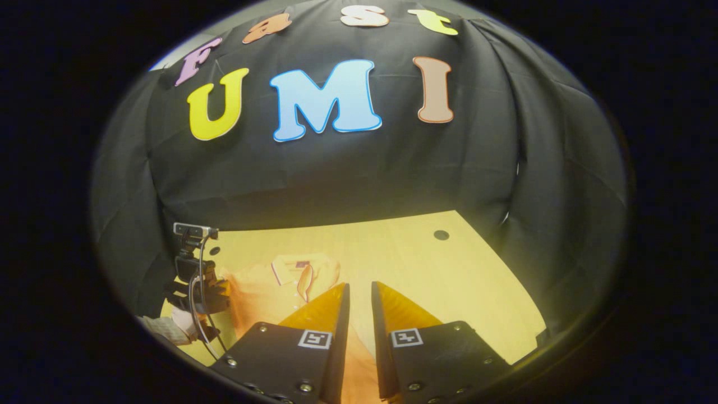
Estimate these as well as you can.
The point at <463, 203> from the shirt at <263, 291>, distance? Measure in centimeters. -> roughly 79.4 cm
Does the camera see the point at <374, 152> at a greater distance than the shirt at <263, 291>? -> Yes
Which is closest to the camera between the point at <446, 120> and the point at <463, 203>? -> That's the point at <446, 120>.
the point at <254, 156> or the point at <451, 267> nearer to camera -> The point at <451, 267> is closer.
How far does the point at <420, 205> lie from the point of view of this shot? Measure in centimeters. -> Its depth is about 67.5 cm.
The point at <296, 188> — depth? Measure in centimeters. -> I'd estimate 61.0 cm.
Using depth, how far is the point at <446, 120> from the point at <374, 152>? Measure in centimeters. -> Just about 29.9 cm.
